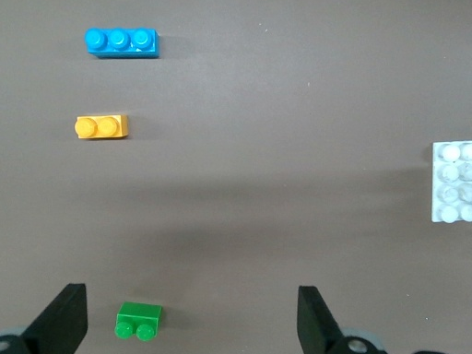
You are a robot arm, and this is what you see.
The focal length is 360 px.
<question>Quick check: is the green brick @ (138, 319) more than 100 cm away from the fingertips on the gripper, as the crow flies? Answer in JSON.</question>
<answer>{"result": false}</answer>
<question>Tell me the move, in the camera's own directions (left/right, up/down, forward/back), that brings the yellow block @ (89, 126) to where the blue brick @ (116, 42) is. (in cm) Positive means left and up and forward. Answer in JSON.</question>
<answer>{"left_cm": -3.9, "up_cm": 11.2, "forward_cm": -0.9}</answer>
